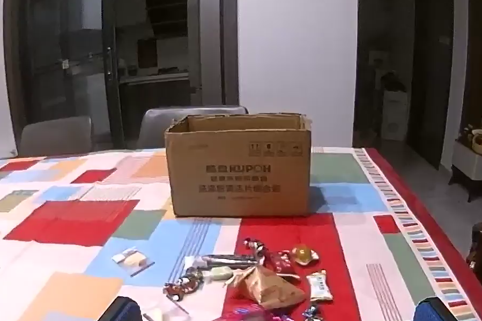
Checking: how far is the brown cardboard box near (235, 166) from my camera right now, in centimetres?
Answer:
I'd estimate 52 centimetres.
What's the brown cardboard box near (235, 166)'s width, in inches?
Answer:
Best guess: 9 inches.
